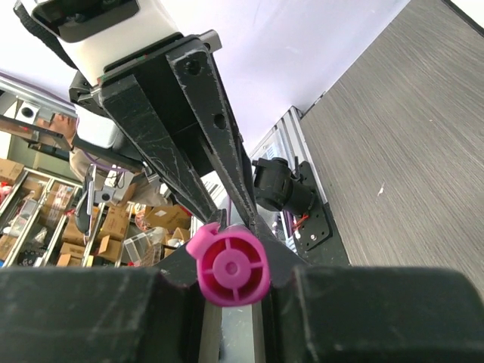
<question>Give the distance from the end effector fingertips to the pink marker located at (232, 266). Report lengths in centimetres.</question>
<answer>7.9</answer>
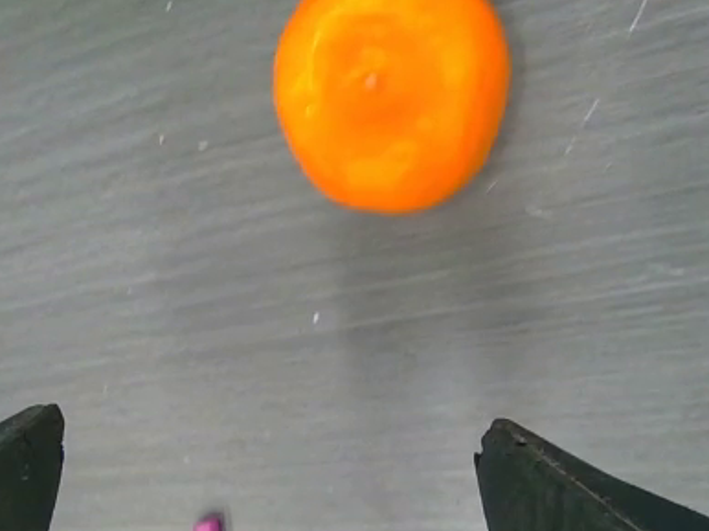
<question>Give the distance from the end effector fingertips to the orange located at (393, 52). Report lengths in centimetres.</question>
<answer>13.6</answer>
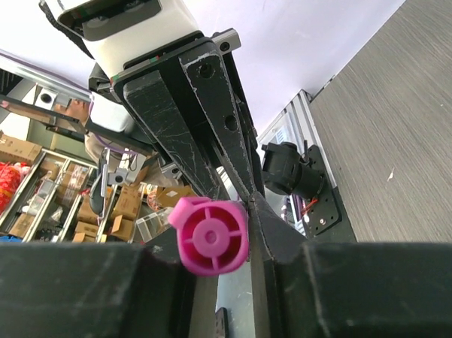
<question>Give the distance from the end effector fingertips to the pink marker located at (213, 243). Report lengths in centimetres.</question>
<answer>7.9</answer>
